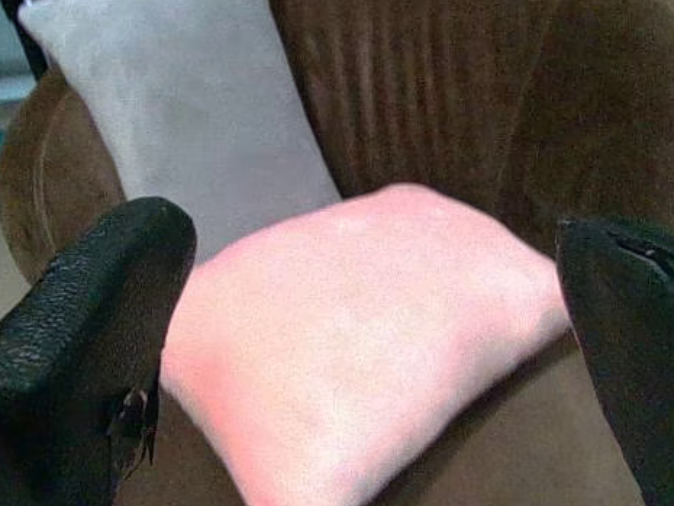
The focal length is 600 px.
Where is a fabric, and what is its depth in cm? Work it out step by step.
Pixel: (170, 52)
Edges: (103, 137), (284, 57)
Size in pixels = √((284 - 103)² + (137 - 57)²) = 198 px
Actual size ≈ 22.7 cm
Distance from the camera = focal length × actual size / size in pixels = 600 × 22.7 / 198 = 68.8 cm
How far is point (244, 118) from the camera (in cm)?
67.2
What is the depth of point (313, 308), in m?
0.52
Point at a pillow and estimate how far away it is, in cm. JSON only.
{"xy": [331, 339], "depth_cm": 48.9}
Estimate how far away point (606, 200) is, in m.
0.60
